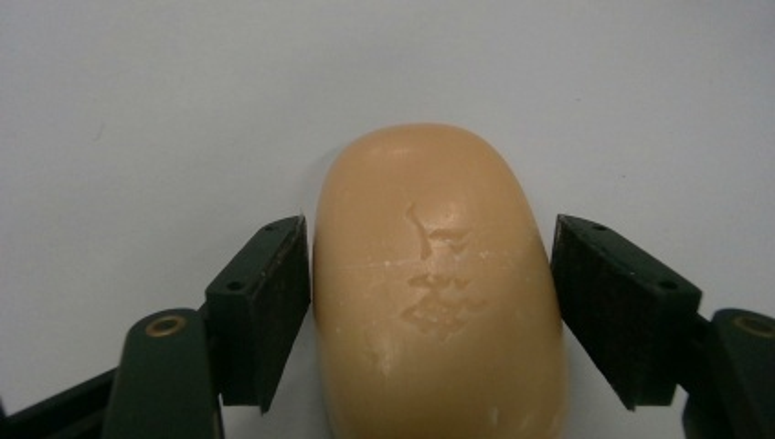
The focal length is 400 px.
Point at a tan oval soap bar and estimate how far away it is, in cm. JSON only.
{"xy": [437, 315], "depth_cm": 7.3}
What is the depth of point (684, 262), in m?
0.11
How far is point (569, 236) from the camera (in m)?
0.09
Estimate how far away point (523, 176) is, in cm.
12.5
